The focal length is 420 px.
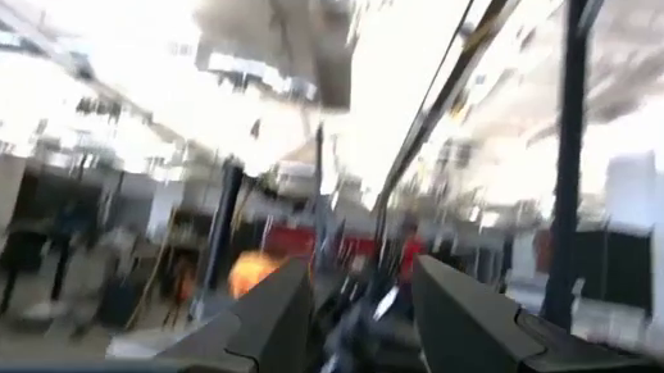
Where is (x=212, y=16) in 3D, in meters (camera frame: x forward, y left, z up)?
(2.666, 0.769, 1.089)

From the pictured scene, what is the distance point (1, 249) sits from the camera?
3.691m

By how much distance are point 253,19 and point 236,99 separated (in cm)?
103.8

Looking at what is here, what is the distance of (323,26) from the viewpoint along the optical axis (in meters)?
2.629

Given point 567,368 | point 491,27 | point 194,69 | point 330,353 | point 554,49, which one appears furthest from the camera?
point 194,69

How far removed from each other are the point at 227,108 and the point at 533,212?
10.139ft

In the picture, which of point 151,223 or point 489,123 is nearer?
point 489,123

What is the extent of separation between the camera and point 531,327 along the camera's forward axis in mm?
67

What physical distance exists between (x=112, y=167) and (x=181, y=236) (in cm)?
102.9

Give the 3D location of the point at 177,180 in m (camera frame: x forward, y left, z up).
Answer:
(4.388, 1.647, 0.067)

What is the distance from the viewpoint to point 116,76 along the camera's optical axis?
11.485 ft

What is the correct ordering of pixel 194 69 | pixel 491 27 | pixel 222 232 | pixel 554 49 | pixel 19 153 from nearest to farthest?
1. pixel 222 232
2. pixel 491 27
3. pixel 554 49
4. pixel 194 69
5. pixel 19 153

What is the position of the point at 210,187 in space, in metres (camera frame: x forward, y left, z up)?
(4.420, 1.299, -0.016)

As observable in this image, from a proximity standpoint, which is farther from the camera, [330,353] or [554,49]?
[554,49]

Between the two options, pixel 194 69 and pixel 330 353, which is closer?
pixel 330 353

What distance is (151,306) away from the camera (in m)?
3.825

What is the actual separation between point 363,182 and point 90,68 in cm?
261.9

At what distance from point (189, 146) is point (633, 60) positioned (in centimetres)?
393.5

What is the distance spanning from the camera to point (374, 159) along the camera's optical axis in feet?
14.348

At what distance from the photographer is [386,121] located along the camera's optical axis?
362.3 cm

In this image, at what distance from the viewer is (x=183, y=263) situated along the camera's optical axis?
407.2 centimetres

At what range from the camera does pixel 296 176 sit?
4.473 metres

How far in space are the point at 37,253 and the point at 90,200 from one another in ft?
2.175
